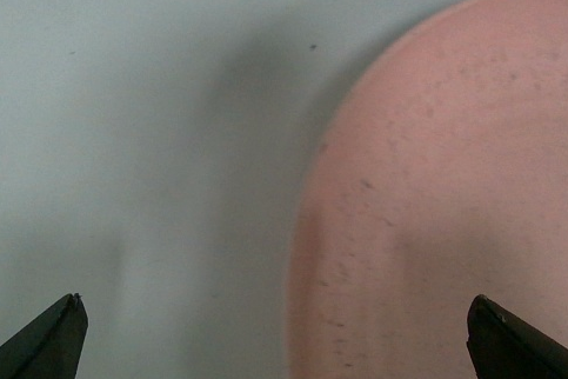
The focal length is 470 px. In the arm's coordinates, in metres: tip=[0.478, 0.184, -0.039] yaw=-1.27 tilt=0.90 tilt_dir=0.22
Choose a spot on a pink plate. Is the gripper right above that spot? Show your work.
Pink plate: at (453, 187)
Going straight down, the gripper lands at: (239, 320)
Error right in the picture ≈ 0.068 m
Error up in the picture ≈ 0.043 m
Picture right, in the arm's axes = (cos(yaw), sin(yaw)) = (cos(-1.27), sin(-1.27)) = (0.296, -0.955)
Picture up, in the arm's axes = (-sin(yaw), cos(yaw)) = (0.955, 0.296)
Move = error right · picture right + error up · picture up = 0.068 · (0.296, -0.955) + 0.043 · (0.955, 0.296) = (0.061, -0.052) m
New position = tip + move = (0.478, 0.184) + (0.061, -0.052) = (0.539, 0.132) m
Length of the move = √(0.061² + (-0.052)²) = 0.080 m
Lined up (within 0.02 m)? 0.080 ≥ 0.02, so no
